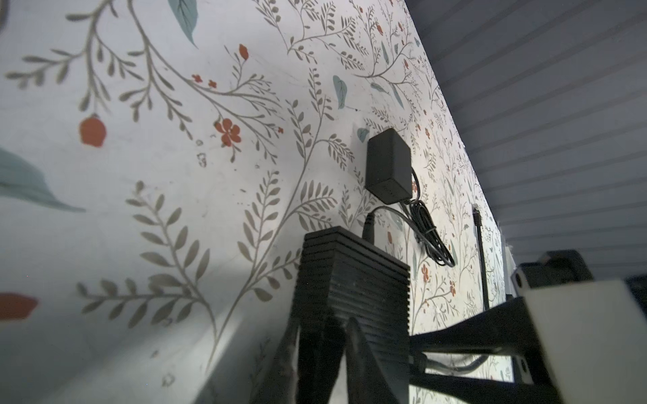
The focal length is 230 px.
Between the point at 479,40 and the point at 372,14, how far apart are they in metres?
0.306

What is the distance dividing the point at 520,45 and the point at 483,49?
0.059m

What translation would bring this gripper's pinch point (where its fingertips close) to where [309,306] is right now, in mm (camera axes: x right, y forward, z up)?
(-6, 8, 7)

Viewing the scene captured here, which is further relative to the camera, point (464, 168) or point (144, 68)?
point (464, 168)

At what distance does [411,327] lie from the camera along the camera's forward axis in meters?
0.191

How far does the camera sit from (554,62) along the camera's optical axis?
421 millimetres

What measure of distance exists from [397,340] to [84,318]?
0.420 ft

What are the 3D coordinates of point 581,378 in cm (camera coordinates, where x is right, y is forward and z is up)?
(6.1, 5.4, -3.9)

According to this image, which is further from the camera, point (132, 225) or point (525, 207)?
point (525, 207)

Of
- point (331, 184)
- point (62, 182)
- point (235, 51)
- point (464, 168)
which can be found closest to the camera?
point (62, 182)

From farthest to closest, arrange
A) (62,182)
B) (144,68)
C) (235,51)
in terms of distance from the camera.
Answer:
(235,51)
(144,68)
(62,182)

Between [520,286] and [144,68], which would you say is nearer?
[144,68]

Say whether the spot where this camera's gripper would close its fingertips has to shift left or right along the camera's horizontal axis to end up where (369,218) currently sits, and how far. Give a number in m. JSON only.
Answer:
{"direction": "right", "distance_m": 0.033}

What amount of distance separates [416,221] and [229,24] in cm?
21.2

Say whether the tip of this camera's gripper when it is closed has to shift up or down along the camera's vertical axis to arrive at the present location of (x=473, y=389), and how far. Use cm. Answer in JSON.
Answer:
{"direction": "down", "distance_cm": 3.8}

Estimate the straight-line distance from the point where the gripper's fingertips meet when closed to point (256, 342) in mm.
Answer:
29

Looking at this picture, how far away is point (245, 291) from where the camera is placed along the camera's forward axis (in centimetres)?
9.9

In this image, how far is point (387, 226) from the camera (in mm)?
199

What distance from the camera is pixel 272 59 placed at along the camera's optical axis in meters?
0.145

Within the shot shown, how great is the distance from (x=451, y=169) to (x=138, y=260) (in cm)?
44.0

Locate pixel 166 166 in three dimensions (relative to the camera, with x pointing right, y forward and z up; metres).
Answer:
(-0.062, 0.089, 0.013)

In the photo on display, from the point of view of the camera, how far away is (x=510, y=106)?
19.11 inches

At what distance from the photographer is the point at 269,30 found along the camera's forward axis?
0.148 m

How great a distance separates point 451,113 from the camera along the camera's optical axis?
0.543 m

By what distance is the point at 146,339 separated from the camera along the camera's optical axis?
7.3 centimetres

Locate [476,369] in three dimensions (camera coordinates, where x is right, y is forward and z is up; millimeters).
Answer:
(183, 272, -188)
